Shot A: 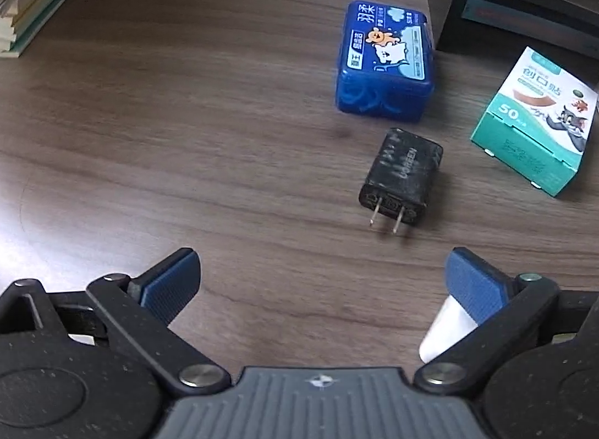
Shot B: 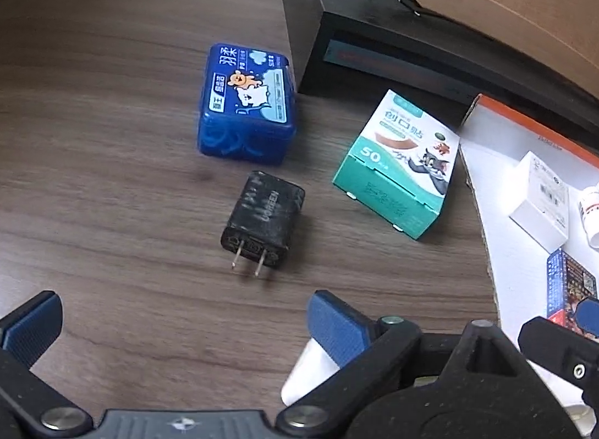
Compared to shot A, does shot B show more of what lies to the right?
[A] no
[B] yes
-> B
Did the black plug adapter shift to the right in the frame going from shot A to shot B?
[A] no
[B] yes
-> A
